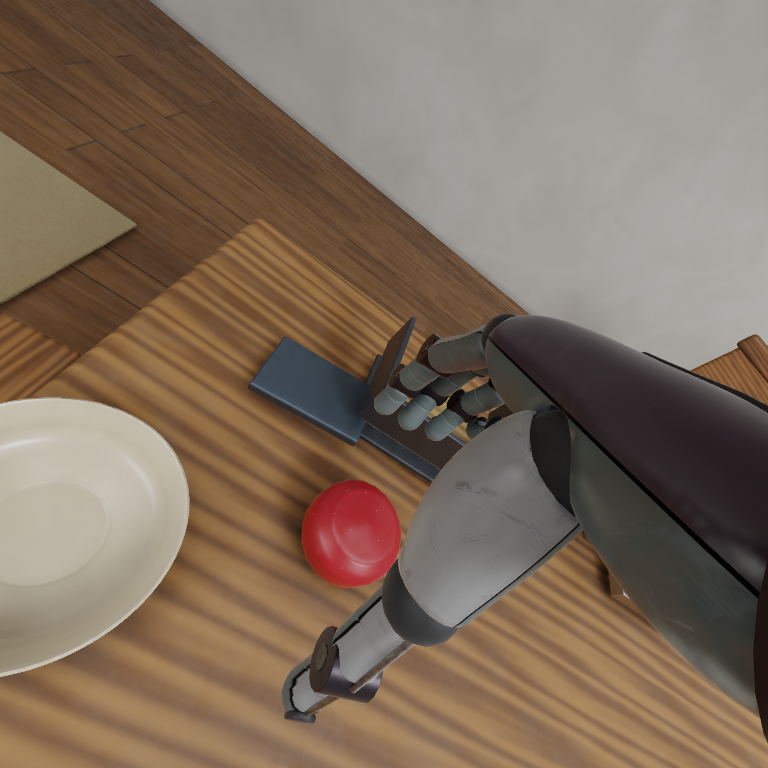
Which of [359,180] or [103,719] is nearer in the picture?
[103,719]

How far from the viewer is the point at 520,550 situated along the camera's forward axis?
0.262ft

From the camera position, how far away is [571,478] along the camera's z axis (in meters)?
0.073

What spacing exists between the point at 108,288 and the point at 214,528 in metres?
1.137

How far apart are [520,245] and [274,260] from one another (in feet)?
7.282

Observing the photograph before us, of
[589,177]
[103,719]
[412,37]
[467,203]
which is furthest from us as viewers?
[467,203]

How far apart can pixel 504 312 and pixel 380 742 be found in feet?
8.044

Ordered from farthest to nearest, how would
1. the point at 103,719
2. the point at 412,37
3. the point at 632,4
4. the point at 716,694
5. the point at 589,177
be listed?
1. the point at 589,177
2. the point at 412,37
3. the point at 632,4
4. the point at 716,694
5. the point at 103,719

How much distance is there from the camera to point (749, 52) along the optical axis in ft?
5.369

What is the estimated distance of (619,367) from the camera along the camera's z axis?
77 mm

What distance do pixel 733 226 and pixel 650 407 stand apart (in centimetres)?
281.6

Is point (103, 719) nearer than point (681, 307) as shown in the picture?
Yes

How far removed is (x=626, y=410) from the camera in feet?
0.223

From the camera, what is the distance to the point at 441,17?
1.819 m

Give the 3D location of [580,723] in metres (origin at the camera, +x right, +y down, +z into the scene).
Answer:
(0.233, 0.402, 0.463)

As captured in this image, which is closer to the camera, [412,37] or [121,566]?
[121,566]

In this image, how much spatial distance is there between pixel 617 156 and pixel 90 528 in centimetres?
254.8

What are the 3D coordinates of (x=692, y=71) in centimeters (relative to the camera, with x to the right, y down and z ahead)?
(135.6, -137.4, 171.9)

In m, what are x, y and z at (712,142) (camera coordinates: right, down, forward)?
(1.563, -1.149, 1.860)

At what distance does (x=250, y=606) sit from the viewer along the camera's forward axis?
341mm

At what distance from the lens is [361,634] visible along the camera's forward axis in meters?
0.110

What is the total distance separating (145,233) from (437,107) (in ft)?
5.301

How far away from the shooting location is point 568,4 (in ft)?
5.520
